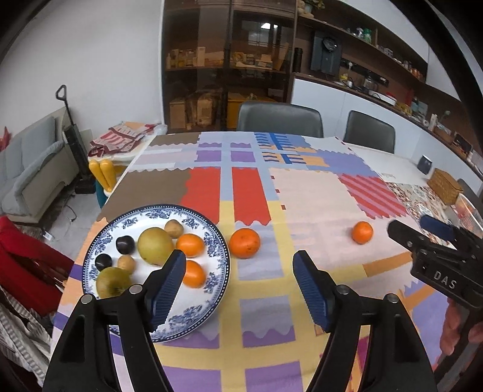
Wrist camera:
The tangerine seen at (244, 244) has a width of 4 cm.
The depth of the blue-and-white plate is 18 cm.
